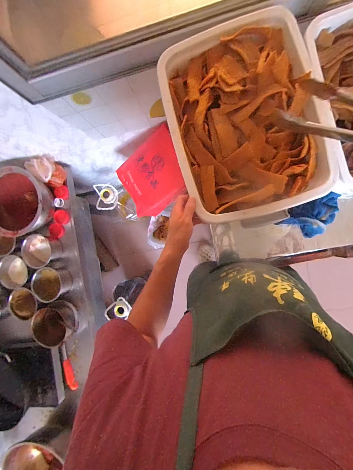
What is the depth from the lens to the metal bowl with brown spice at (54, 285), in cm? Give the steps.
Edge pixels: (30, 284), (72, 284)
Actual size across the line of sight ≈ 20.5 cm
Size in pixels = 72 - 30 = 42 px
Focal length ≈ 210 px
Distance = focal length × actual size / size in pixels = 210 × 20.5 / 42 = 102.5 cm
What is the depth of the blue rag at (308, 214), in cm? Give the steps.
Edge pixels: (276, 224), (338, 200)
Actual size across the line of sight ≈ 20.1 cm
Size in pixels = √((338 - 276)² + (224 - 200)²) = 66 px
Distance = focal length × actual size / size in pixels = 210 × 20.1 / 66 = 64.0 cm
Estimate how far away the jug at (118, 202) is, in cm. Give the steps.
Edge pixels: (93, 186), (137, 217)
Actual size across the line of sight ≈ 33.5 cm
Size in pixels = √((137 - 93)² + (217 - 186)²) = 54 px
Distance = focal length × actual size / size in pixels = 210 × 33.5 / 54 = 130.3 cm
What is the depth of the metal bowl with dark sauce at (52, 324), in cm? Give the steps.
Edge pixels: (54, 301), (54, 347)
Actual size across the line of sight ≈ 21.7 cm
Size in pixels = 347 - 301 = 46 px
Distance = focal length × actual size / size in pixels = 210 × 21.7 / 46 = 99.1 cm
